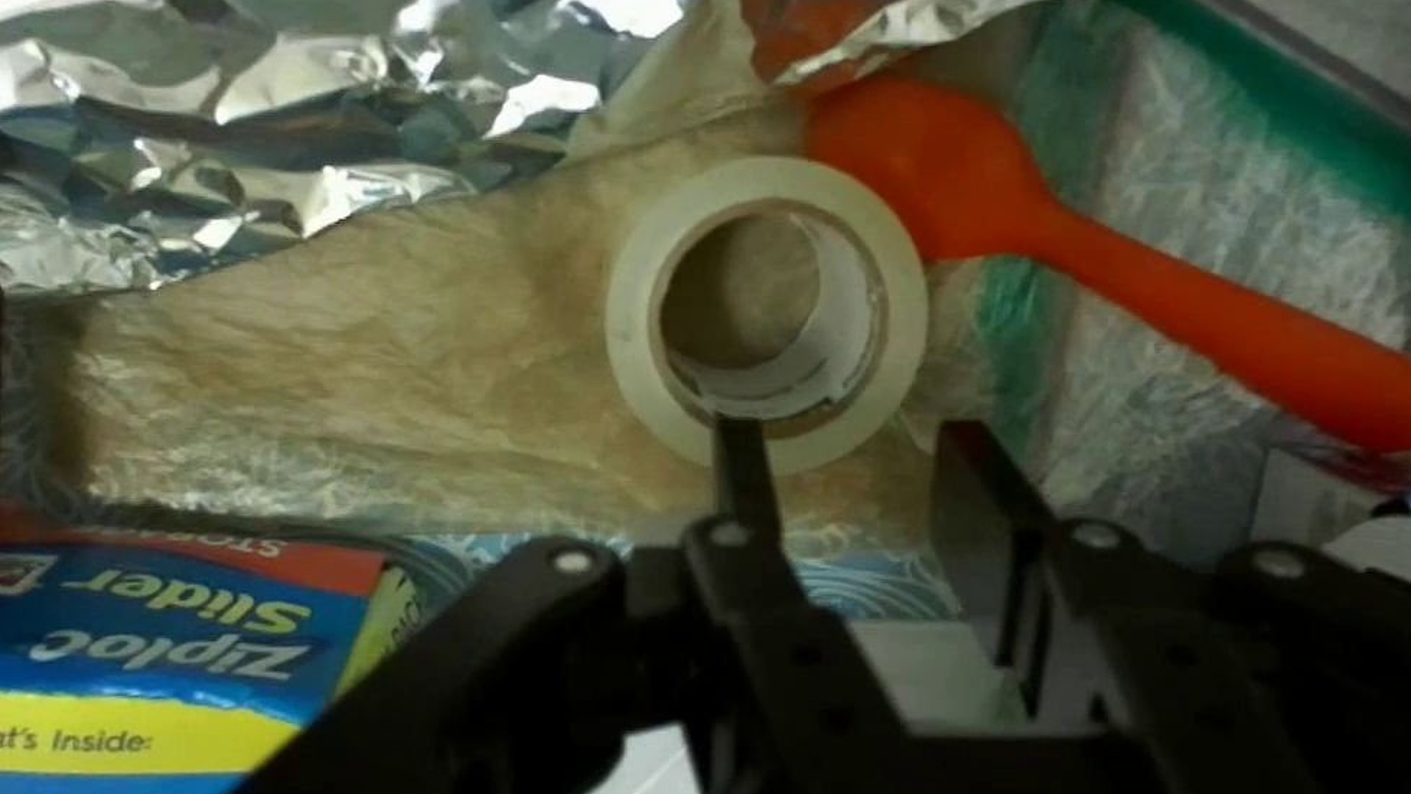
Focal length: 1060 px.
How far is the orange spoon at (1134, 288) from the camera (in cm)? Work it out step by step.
Actual size: about 15.7 cm
Opposite edges: (817, 99), (1407, 451)
Size in pixels = sqrt((1407 - 817)^2 + (451 - 99)^2) = 687 px
Distance = focal length * actual size / size in pixels = 1060 * 15.7 / 687 = 24.2 cm
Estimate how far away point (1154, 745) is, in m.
0.086
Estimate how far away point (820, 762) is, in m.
0.082
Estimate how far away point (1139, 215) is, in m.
0.237
